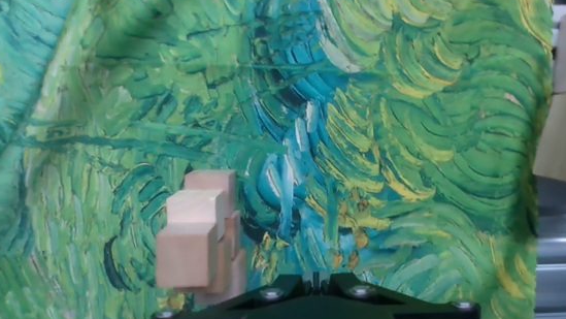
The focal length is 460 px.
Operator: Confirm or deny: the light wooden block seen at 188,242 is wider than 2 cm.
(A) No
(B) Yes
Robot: (B)
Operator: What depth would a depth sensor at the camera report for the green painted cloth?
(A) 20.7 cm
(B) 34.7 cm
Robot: (B)
